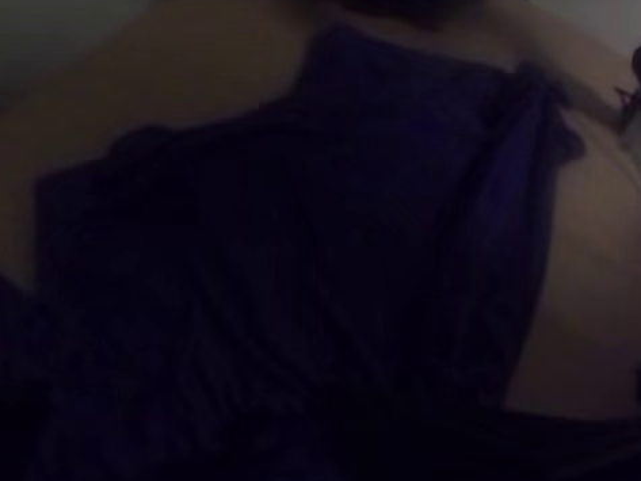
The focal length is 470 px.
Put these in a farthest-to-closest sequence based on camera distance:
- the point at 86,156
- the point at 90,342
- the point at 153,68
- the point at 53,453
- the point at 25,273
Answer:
the point at 153,68
the point at 86,156
the point at 25,273
the point at 90,342
the point at 53,453

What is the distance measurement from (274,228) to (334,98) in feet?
0.60

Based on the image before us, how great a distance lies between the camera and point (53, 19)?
0.57 metres

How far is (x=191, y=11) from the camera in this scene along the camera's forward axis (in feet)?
1.94

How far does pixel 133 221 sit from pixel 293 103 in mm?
207

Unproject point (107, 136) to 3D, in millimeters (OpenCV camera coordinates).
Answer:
(-214, -112, 439)

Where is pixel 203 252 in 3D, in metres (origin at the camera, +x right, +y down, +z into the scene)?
(-0.088, 0.009, 0.345)

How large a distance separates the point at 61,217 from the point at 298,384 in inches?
9.62

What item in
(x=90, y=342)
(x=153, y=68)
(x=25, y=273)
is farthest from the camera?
(x=153, y=68)

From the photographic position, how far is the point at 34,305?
31.2 centimetres

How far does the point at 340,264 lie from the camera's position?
35.3 cm

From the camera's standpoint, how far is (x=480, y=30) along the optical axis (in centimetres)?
62.0

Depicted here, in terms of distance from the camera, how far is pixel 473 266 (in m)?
0.37

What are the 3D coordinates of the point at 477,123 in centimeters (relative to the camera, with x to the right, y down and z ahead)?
(17.0, -12.0, 46.2)

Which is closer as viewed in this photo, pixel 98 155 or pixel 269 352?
pixel 269 352

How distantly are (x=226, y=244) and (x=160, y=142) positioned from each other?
13.2 centimetres

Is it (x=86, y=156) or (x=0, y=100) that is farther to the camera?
(x=0, y=100)

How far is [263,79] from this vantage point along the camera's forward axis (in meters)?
0.50

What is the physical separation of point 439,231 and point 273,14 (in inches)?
15.67

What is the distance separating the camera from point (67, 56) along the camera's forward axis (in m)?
0.63

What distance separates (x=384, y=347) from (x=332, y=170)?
16.1 cm

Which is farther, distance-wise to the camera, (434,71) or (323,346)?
(434,71)

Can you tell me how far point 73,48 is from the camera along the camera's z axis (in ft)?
2.07
